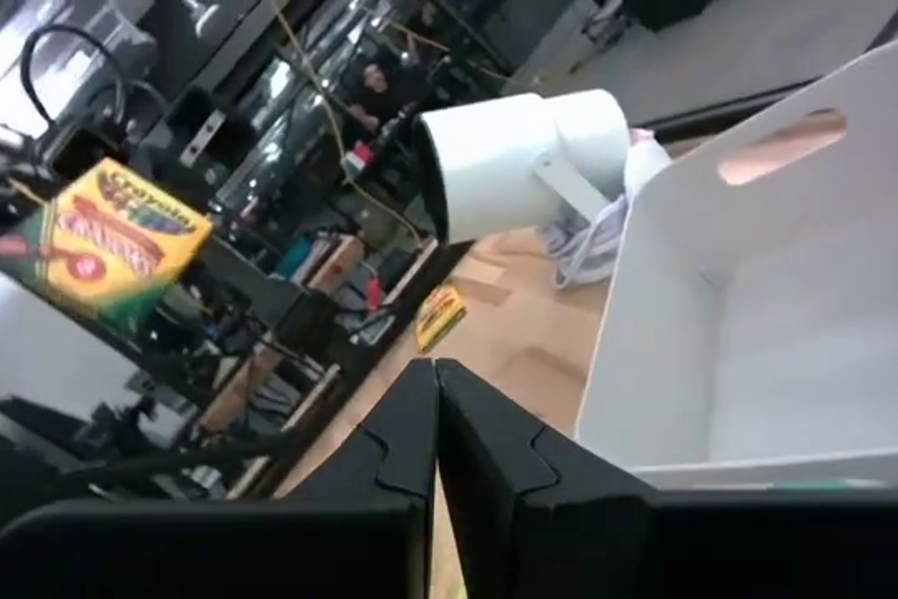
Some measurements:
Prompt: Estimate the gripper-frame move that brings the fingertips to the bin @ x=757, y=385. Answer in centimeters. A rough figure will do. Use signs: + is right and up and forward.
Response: (17, -8, 14)

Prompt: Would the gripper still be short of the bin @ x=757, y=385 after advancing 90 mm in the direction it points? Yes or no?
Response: yes

